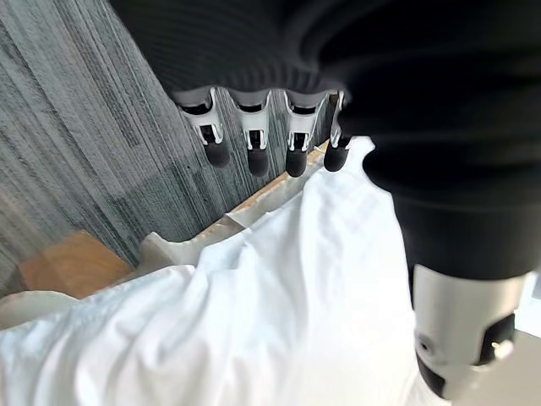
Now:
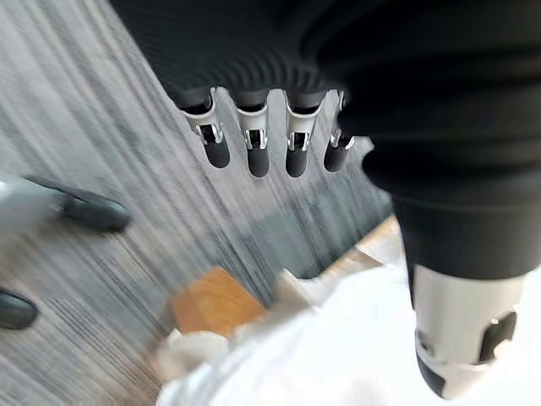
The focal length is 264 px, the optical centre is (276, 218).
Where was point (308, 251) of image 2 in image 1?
[191, 220]
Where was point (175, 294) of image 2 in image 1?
[25, 260]
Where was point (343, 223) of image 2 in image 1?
[227, 194]
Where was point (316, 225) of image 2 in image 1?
[200, 194]
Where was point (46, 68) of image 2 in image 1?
out of view
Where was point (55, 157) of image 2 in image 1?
out of view
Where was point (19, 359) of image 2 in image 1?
out of view
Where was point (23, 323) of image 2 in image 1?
out of view
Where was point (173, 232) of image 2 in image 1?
[21, 189]
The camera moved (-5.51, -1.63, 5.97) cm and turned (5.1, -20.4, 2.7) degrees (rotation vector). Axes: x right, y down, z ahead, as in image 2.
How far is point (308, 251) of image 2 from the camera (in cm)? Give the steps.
Match in image 1: (191, 220)
Lens distortion: small
Corrected for the turn = (191, 220) rotated by (-5.1, 20.4, -2.7) degrees = (288, 245)
Parallax in x = 288 - 308 = -20 px
Pixels from centre = 288 - 276 = 12 px
Depth = (focal length * move right - pixels from centre * move ahead) / parallax = (264 * (-5.51) - 12 * 5.97) / (-20) = (-1454.64 - 71.64) / (-20) = -1526.28 / (-20) = 76.3 cm
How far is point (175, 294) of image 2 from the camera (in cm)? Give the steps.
Match in image 1: (25, 260)
Lens distortion: small
Corrected for the turn = (25, 260) rotated by (-5.1, 20.4, -2.7) degrees = (163, 281)
Parallax in y = 281 - 294 = -13 px
Pixels from centre = 281 - 218 = 63 px
Depth = (focal length * move down - pixels from centre * move ahead) / parallax = (264 * (-1.63) - 63 * 5.97) / (-13) = (-430.32 - 376.11) / (-13) = -806.43 / (-13) = 62.0 cm
